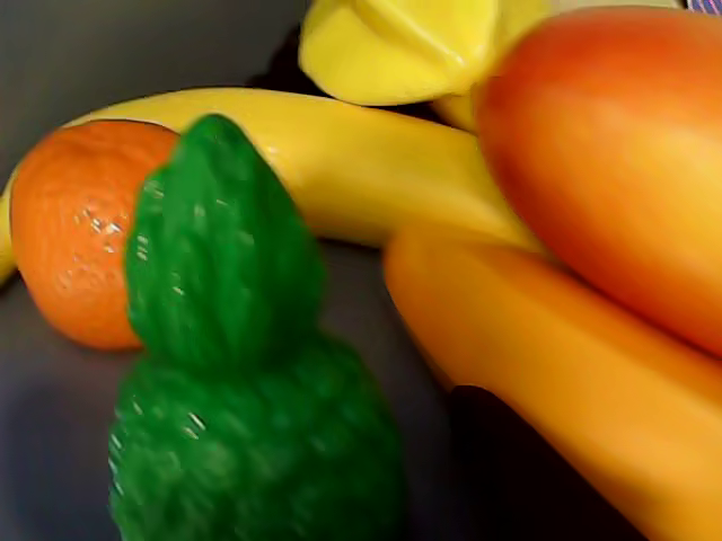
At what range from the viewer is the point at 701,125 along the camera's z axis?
0.096m

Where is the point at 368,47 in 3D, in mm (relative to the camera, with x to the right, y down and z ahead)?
(-4, -51, 172)

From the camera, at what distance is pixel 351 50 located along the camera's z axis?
0.573ft

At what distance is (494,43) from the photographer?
15.3 centimetres

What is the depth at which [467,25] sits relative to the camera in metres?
0.155

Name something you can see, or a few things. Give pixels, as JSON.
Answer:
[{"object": "green pineapple", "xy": [244, 372]}, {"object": "banana", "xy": [372, 158]}, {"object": "mango", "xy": [619, 147]}, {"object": "long orange fruit", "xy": [542, 372]}]

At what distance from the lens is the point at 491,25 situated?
6.08 inches

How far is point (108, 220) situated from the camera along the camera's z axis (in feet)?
0.433

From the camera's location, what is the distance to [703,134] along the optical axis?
0.096 m

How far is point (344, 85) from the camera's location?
0.571 ft
